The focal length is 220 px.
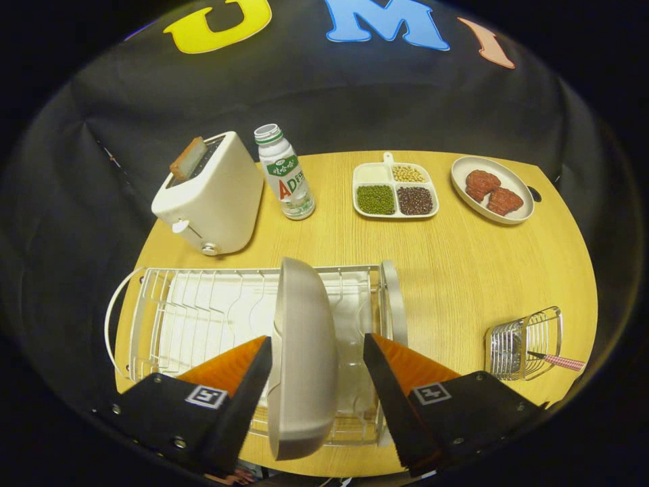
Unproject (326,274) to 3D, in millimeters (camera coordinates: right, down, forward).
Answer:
(3, 51, 316)

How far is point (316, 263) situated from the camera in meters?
0.351

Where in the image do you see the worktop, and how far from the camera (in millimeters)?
[462,270], 299 millimeters

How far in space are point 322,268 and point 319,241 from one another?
11.1cm

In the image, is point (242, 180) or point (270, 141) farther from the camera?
point (242, 180)

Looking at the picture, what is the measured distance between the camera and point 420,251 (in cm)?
33.4

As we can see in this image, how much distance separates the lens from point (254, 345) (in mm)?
122

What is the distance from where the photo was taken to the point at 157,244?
1.484 ft

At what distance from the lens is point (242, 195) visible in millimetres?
363

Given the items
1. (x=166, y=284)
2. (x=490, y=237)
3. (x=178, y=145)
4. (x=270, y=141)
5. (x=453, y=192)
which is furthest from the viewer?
(x=178, y=145)

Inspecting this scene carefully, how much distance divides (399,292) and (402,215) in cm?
21.1

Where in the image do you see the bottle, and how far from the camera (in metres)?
(284,174), 0.306 metres

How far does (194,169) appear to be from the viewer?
0.298 meters

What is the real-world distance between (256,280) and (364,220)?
0.716 ft

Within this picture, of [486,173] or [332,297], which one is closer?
[332,297]

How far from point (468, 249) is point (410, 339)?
19.7 cm

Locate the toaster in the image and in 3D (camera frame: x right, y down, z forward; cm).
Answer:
[210, 196], at (-15.9, -7.7, 27.5)

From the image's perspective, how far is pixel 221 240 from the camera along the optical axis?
33.5 cm

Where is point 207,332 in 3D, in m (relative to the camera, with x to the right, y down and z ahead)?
(-0.183, 0.158, 0.286)

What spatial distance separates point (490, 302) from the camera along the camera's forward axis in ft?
0.844
